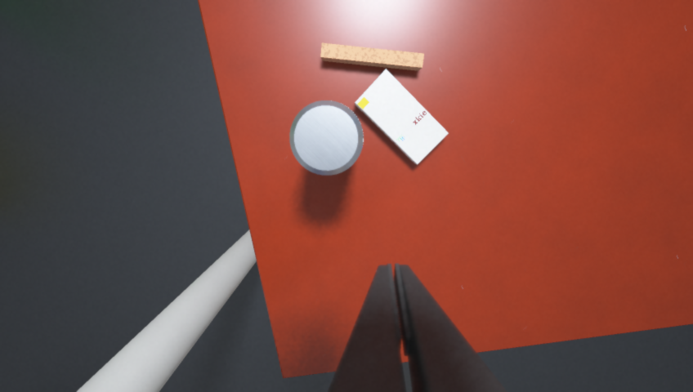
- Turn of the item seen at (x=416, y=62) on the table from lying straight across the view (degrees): 6°
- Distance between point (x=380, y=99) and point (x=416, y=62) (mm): 51 mm
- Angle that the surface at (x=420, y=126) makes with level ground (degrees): 0°
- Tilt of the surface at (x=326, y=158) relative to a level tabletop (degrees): 0°
